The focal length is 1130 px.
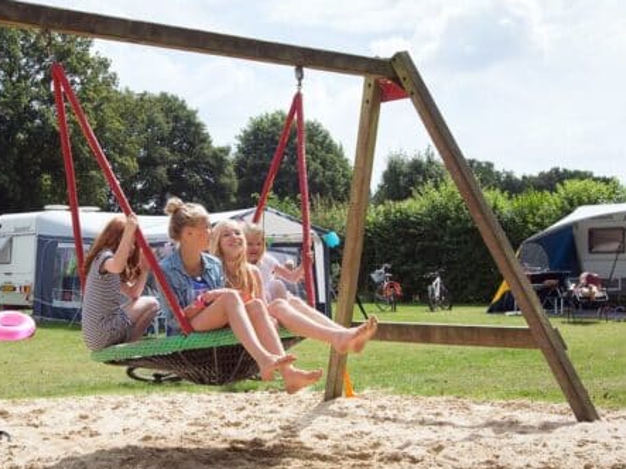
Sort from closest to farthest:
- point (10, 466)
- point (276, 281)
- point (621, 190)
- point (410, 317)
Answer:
point (10, 466) < point (276, 281) < point (410, 317) < point (621, 190)

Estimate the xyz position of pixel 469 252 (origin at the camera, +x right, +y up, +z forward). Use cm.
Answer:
(402, -47, 2989)

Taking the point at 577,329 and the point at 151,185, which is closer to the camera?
the point at 577,329

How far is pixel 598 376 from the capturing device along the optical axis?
11307 millimetres

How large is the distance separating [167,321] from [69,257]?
1565 centimetres

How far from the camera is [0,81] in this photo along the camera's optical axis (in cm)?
4269

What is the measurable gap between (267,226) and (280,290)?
15.6 meters

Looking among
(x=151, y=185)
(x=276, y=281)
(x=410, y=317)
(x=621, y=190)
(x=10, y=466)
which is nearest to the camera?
(x=10, y=466)

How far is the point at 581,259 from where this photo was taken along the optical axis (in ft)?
85.6

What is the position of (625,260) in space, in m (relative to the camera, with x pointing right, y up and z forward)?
(6.75, -0.58, 25.51)

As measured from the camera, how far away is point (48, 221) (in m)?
22.3

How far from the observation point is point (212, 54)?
255 inches

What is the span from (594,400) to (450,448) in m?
2.98

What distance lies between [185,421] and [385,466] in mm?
2049

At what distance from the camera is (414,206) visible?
31.6 meters

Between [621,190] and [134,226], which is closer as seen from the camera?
[134,226]

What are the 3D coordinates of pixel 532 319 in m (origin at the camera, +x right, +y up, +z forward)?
(1.45, -0.58, 7.75)

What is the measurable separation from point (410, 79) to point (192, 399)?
3.10 metres

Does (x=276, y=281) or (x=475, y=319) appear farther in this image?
(x=475, y=319)

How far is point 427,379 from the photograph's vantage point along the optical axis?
10821 mm

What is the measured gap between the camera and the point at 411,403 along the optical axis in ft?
28.1

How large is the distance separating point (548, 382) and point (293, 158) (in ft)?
163

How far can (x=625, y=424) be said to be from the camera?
24.6 ft
